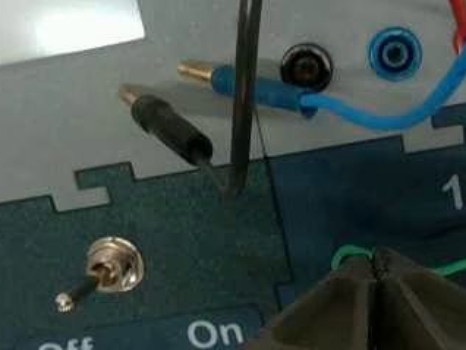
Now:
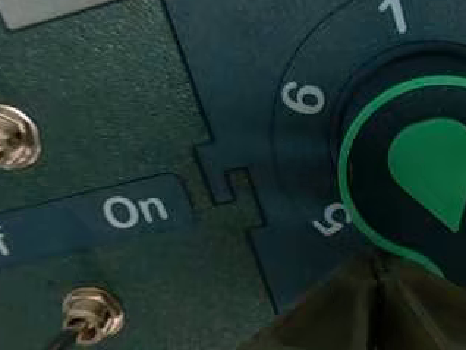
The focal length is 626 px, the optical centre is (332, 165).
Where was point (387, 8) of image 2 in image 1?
[449, 189]
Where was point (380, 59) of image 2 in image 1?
[438, 227]
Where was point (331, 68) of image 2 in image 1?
[398, 231]
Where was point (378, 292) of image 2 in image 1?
on the gripper
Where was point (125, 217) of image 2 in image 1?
[205, 339]
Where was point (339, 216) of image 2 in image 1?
out of view
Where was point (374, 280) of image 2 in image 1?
on the gripper
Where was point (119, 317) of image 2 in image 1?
out of view
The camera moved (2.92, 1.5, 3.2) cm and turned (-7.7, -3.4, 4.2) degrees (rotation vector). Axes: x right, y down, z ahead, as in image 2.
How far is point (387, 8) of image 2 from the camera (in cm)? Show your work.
Same point in image 1: (449, 189)
Lens distortion: small
With the camera's turn undone = (449, 189) rotated by (7.7, 3.4, -4.2) degrees = (487, 94)
Parallax in x = 487 - 387 = 100 px
Pixels from centre = 487 - 332 = 155 px
Depth = (focal length * move right - pixels from centre * move ahead) / parallax = (626 * 2.92 - 155 * 3.2) / 100 = (1827.92 - 496) / 100 = 1331.92 / 100 = 13.3 cm
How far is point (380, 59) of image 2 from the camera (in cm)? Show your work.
Same point in image 1: (438, 227)
Lens distortion: small
With the camera's turn undone = (438, 227) rotated by (7.7, 3.4, -4.2) degrees = (477, 134)
Parallax in x = 477 - 380 = 97 px
Pixels from centre = 477 - 332 = 145 px
Depth = (focal length * move right - pixels from centre * move ahead) / parallax = (626 * 2.92 - 145 * 3.2) / 97 = (1827.92 - 464) / 97 = 1363.92 / 97 = 14.1 cm
